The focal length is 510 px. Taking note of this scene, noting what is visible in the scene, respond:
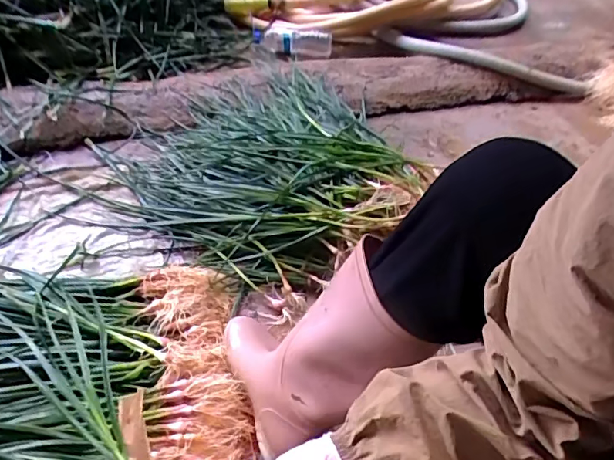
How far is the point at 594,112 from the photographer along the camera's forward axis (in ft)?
4.010

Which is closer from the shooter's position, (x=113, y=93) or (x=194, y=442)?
(x=194, y=442)

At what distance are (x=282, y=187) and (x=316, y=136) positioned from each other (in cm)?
14.4

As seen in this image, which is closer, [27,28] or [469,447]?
[469,447]

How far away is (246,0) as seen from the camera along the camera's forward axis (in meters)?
1.335

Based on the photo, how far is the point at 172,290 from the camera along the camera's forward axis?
0.813 m

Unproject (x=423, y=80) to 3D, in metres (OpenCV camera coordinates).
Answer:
(0.281, -0.359, 1.227)

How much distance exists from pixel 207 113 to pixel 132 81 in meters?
0.199

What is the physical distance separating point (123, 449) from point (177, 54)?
962 millimetres

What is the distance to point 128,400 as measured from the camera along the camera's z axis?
23.08 inches

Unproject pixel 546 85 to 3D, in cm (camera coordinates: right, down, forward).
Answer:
(59.4, -35.9, 126.4)

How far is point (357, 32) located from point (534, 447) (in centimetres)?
116.3

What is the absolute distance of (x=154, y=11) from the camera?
1.266m

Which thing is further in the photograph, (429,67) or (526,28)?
(526,28)

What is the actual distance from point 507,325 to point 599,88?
43.86 inches

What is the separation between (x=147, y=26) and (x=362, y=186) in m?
0.714

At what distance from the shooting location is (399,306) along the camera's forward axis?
49.4 cm

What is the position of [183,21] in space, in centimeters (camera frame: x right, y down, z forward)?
(-31.5, -53.2, 130.4)

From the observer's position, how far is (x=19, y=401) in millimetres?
671

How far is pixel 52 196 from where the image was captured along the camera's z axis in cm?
98.9

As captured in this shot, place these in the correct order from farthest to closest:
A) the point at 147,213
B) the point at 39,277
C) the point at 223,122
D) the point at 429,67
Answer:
the point at 429,67 → the point at 223,122 → the point at 147,213 → the point at 39,277

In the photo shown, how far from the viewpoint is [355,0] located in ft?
4.668

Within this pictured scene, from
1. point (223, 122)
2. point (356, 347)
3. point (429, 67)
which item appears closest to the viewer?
point (356, 347)
